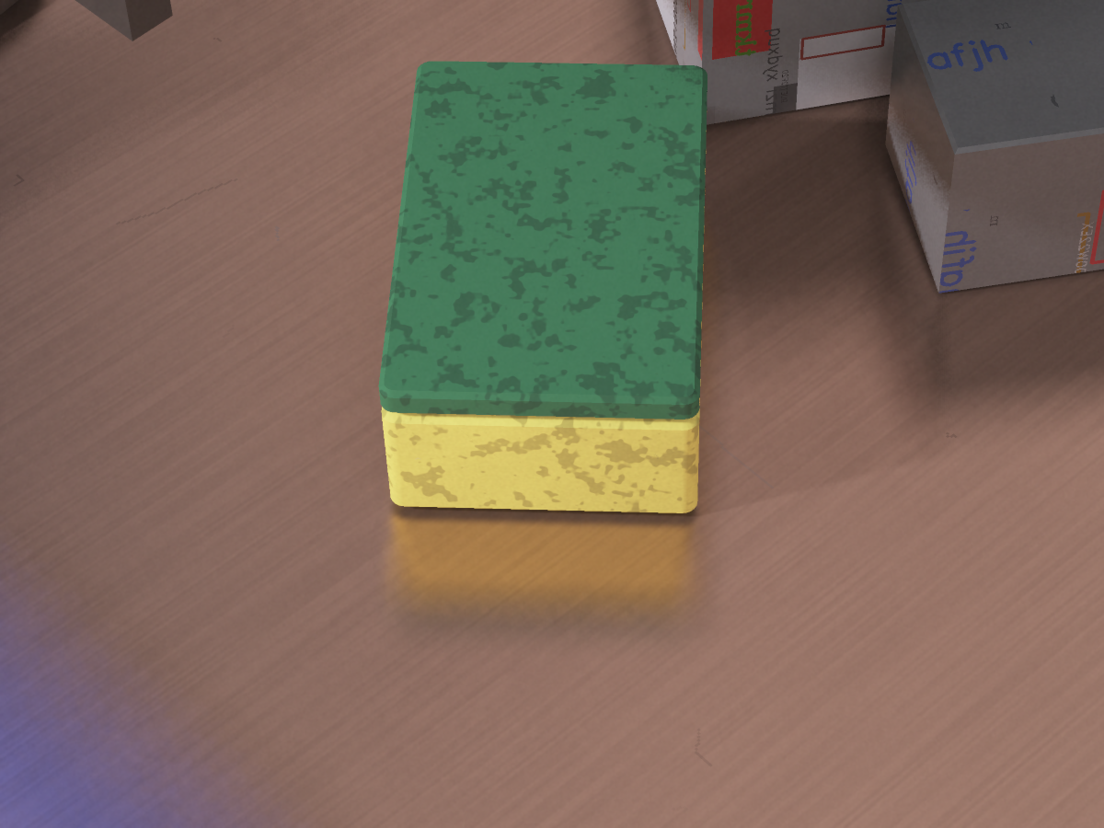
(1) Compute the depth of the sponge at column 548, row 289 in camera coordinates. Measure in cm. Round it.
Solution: 52 cm
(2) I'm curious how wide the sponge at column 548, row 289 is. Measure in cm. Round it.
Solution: 6 cm
